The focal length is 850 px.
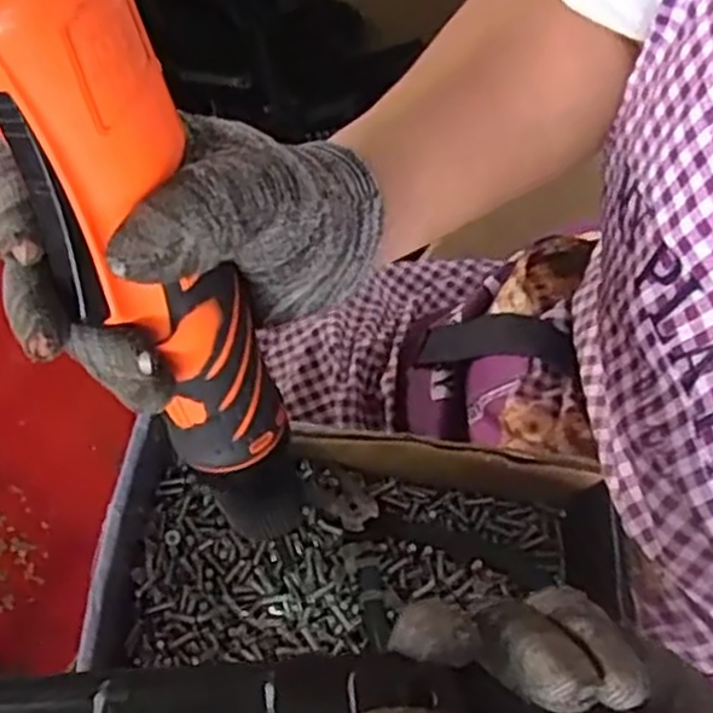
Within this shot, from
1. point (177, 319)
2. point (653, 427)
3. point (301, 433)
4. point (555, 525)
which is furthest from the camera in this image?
point (555, 525)

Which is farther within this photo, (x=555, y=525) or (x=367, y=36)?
(x=367, y=36)

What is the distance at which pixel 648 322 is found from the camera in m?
0.297

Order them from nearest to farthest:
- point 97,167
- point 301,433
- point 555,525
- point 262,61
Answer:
point 97,167 → point 301,433 → point 555,525 → point 262,61

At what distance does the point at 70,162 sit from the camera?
195 millimetres

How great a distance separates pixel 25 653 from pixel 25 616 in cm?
1.6

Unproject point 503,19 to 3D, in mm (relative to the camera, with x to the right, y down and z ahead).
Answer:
(57, -136, 352)

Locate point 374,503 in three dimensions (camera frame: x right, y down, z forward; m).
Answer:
(0.005, 0.064, 0.382)

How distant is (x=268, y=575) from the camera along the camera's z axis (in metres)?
0.367

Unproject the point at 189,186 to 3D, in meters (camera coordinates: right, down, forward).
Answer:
(-0.042, -0.042, 0.205)

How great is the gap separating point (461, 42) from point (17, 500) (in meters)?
0.284

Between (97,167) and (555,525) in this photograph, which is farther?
(555,525)

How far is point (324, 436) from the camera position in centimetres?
36.2

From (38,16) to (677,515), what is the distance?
25.1 centimetres

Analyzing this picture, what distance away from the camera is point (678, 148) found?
0.285 metres

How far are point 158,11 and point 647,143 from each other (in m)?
0.743

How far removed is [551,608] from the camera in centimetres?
25.5

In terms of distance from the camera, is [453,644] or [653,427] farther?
[653,427]

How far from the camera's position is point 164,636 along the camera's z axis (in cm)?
34.9

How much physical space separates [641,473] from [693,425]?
38 millimetres

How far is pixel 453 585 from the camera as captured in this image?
14.95 inches

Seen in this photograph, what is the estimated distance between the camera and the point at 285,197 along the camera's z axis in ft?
0.747

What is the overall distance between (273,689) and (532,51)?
255 millimetres
